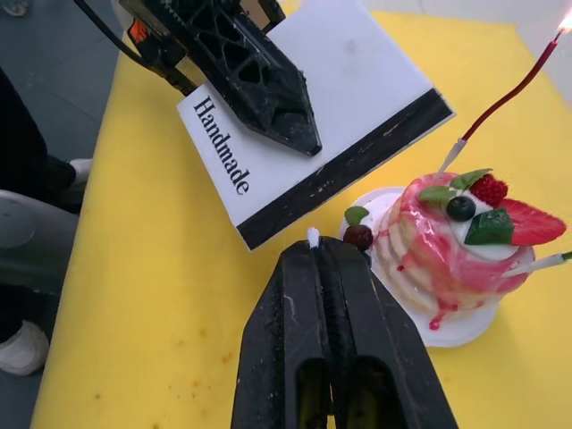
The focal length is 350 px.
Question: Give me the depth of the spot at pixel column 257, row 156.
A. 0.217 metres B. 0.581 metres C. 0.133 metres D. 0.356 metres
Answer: C

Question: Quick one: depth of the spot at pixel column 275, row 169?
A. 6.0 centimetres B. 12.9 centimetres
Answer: B

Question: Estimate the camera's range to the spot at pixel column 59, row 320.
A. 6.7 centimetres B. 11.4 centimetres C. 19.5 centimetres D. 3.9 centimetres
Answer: C

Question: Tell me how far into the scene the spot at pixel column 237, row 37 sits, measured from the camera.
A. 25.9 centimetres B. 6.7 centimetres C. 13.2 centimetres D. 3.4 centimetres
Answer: C

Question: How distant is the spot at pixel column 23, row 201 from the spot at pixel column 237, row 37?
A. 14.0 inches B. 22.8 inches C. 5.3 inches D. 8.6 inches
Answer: A

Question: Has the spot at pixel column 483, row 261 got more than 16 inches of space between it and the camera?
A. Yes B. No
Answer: B

